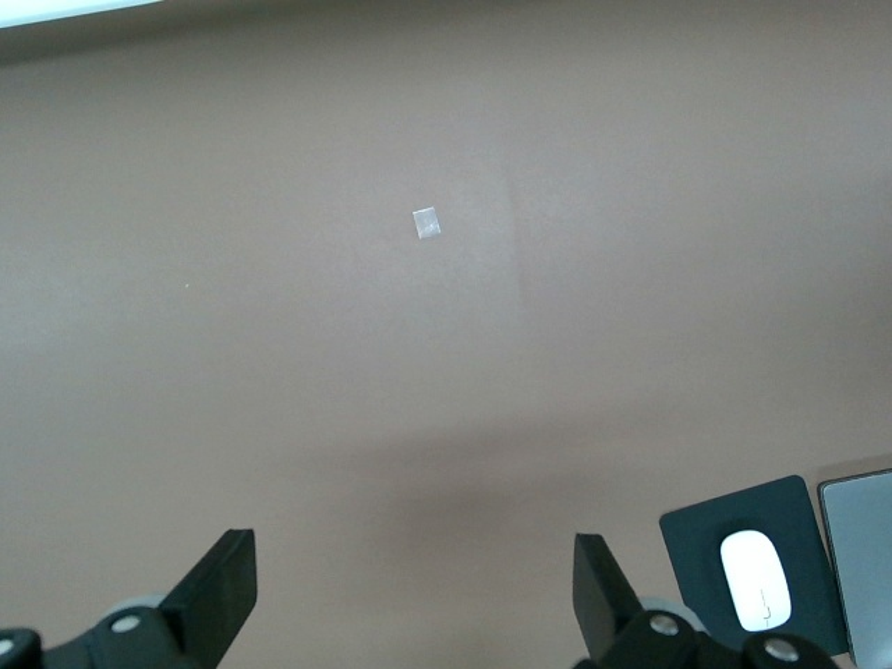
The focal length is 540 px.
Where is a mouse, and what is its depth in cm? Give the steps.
Location: (753, 577)
Edges: (729, 586), (783, 572)
Size in pixels = √((783 - 729)² + (586 - 572)²) = 56 px
Actual size ≈ 5.8 cm
Depth = focal length · actual size / size in pixels = 540 · 5.8 / 56 = 55.9 cm
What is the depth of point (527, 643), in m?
0.607
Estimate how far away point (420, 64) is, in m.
0.577
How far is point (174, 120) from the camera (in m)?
0.594
